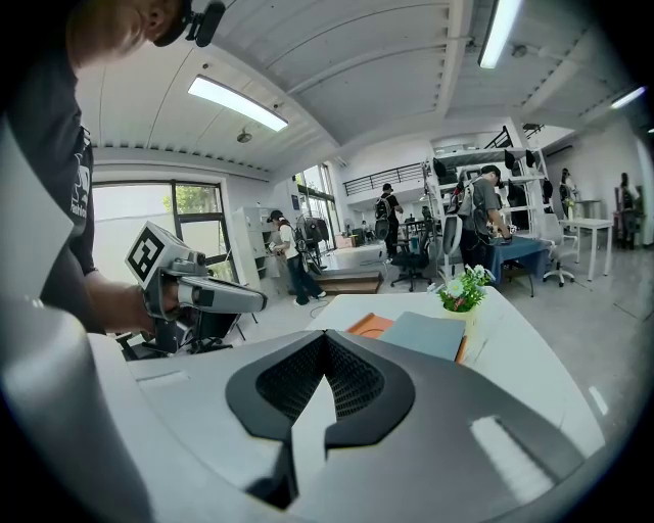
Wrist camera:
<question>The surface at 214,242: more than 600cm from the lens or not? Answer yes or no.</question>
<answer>No.</answer>
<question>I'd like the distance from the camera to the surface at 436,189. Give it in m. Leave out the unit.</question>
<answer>1.721</answer>
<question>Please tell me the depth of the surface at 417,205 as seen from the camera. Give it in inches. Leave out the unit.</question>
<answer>288.5</answer>
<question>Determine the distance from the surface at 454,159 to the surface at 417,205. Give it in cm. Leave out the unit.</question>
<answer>654.0</answer>
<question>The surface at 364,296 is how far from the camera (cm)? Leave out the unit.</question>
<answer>69.3</answer>
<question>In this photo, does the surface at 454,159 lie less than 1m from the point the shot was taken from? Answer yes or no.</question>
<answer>No.</answer>
